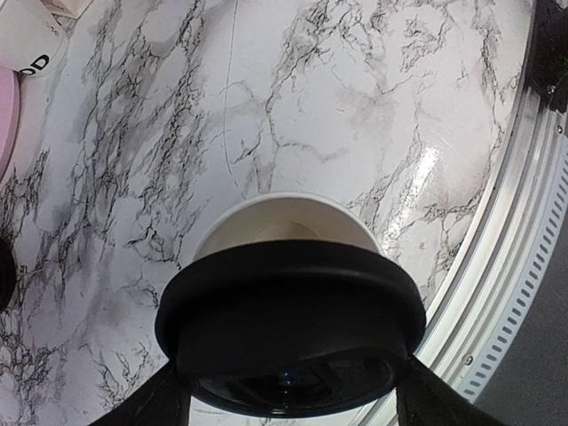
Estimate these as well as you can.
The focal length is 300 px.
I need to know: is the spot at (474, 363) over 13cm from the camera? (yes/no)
Yes
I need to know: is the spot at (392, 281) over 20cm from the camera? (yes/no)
No
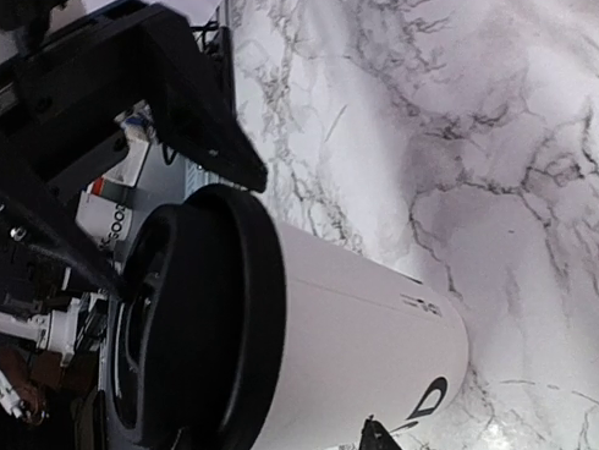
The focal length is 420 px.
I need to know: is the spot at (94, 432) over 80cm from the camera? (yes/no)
No
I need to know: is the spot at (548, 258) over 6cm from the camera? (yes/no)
Yes
